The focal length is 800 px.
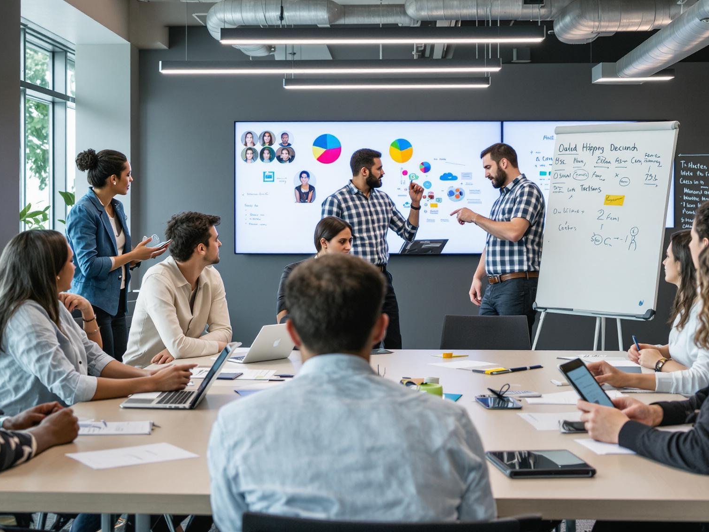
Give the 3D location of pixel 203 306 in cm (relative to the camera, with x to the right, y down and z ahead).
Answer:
(-70, 19, 368)

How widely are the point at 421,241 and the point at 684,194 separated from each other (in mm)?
2695

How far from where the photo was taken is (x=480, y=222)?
489 cm

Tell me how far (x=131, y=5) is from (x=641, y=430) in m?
6.84

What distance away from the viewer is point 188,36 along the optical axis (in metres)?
8.09

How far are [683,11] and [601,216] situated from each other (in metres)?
2.10

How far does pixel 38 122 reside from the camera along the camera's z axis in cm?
708

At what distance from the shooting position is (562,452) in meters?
2.04

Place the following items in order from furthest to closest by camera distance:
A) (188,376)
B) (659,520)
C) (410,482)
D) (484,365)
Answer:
(484,365)
(188,376)
(659,520)
(410,482)

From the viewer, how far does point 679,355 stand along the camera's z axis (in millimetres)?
3145

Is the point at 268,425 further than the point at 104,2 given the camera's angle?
No

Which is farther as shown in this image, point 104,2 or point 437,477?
point 104,2

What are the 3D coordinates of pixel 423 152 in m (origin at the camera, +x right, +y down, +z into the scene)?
(0.67, -1.10, 7.73)

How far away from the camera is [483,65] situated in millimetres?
6418

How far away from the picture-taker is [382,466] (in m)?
1.34

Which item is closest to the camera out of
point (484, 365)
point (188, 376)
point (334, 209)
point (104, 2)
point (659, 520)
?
point (659, 520)

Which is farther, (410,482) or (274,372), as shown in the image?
(274,372)

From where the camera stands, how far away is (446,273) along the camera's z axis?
782 cm

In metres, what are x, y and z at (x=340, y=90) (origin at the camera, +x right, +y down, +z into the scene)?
(-0.13, -1.72, 7.75)

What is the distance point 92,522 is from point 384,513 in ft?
6.57

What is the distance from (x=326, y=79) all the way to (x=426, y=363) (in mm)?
4934

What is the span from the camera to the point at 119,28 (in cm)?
724

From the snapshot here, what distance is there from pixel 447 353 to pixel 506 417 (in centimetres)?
116
